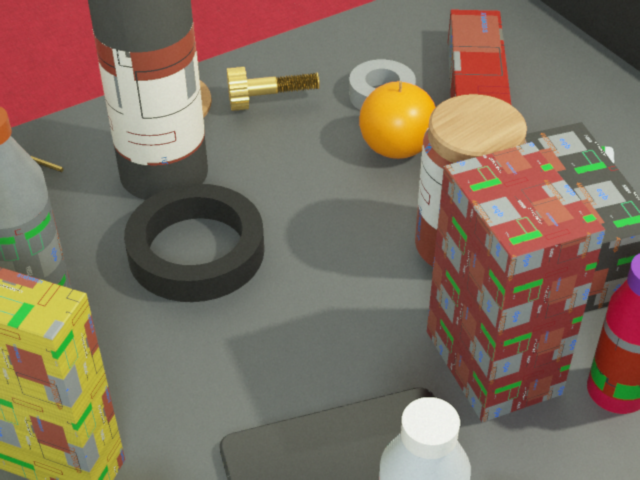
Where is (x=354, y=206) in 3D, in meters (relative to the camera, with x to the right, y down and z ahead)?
(0.029, -0.028, 0.890)

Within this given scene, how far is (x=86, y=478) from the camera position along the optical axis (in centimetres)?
67.2

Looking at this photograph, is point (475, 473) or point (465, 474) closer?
point (465, 474)

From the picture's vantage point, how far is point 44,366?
1.956ft

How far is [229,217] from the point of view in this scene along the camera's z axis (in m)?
0.87

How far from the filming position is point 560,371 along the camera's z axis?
0.73 metres

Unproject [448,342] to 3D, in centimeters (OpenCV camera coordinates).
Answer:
(9.1, 7.2, 75.5)

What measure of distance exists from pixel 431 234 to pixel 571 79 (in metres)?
0.29

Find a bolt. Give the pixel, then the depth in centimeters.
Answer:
[264, 86], 96.8 centimeters

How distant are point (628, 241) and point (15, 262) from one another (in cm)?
43.2

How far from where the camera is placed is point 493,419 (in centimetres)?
73.8

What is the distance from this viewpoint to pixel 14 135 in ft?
3.14

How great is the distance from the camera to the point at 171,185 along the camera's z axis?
88.5cm

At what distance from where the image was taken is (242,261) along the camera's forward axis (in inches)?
31.97

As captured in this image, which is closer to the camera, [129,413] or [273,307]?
[129,413]

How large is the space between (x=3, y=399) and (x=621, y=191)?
45.8 centimetres

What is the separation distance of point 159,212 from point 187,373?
5.95 inches

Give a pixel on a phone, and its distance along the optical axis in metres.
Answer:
[320, 442], 0.715 metres

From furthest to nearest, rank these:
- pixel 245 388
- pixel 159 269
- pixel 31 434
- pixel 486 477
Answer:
pixel 159 269 → pixel 245 388 → pixel 486 477 → pixel 31 434
